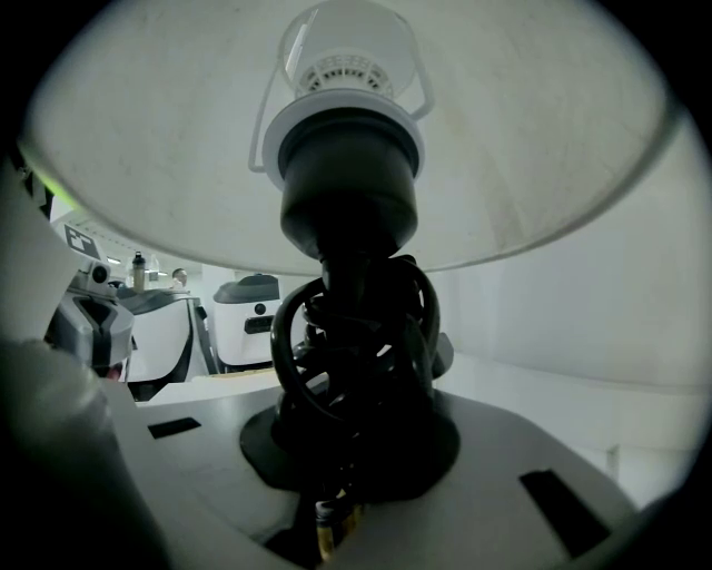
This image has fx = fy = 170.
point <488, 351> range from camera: 19.6 centimeters
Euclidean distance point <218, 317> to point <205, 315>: 46.0 centimeters
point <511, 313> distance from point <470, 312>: 6.2 centimeters
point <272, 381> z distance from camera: 34.5 centimeters
